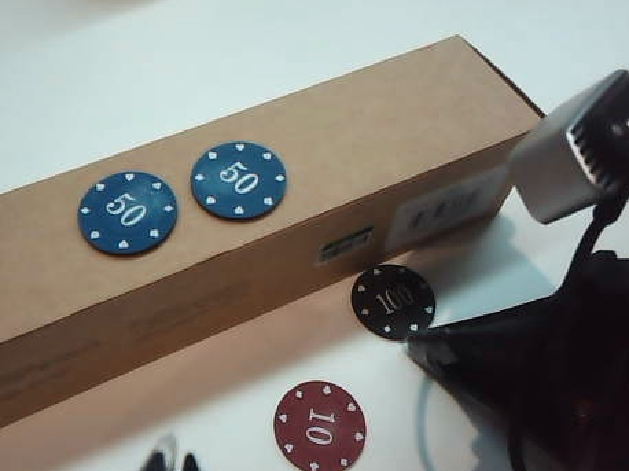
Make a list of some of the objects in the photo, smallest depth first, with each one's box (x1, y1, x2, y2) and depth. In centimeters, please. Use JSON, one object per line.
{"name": "blue poker chip", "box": [78, 172, 177, 255], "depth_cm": 24.1}
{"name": "blue poker chip", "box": [191, 141, 287, 220], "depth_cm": 24.9}
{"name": "black poker chip", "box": [350, 265, 435, 341], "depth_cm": 29.4}

